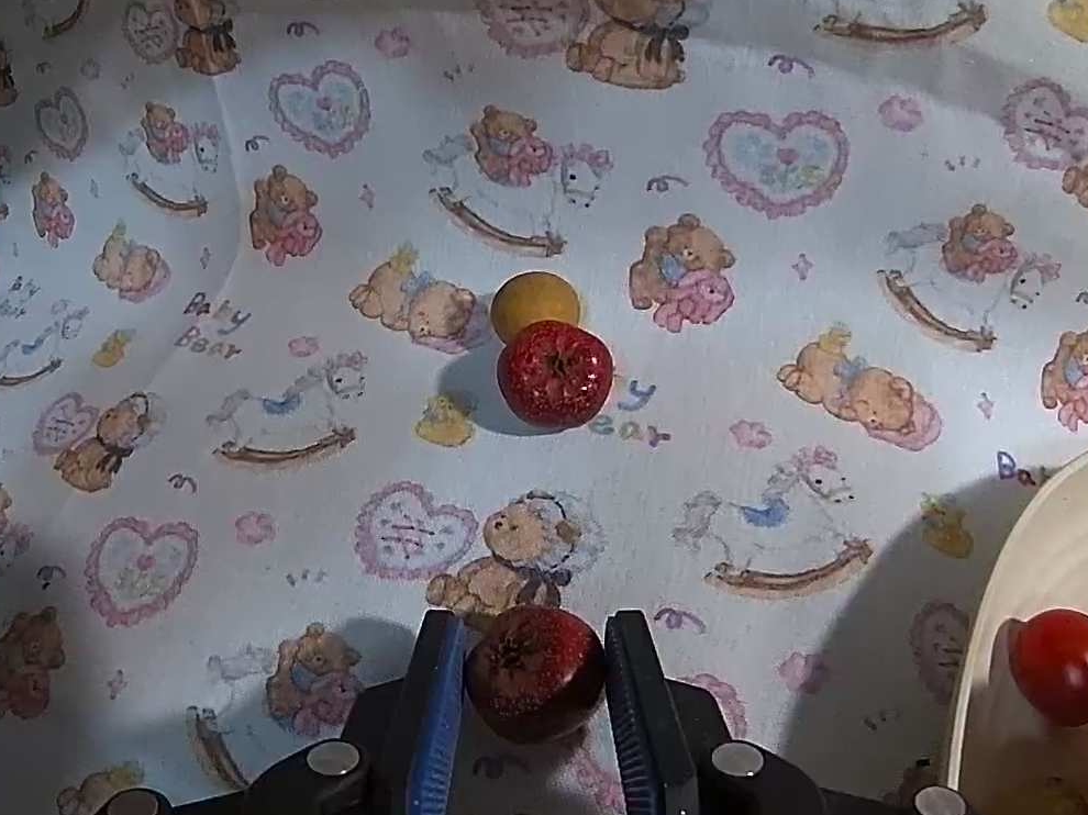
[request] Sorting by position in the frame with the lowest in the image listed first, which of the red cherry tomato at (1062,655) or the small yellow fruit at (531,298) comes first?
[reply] the red cherry tomato
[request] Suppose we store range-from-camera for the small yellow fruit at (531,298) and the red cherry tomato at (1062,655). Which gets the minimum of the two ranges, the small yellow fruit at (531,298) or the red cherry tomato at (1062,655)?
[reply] the red cherry tomato
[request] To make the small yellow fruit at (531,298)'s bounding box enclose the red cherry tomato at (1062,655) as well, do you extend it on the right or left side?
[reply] right
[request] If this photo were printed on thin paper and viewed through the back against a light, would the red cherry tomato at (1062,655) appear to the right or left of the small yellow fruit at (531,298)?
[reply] left
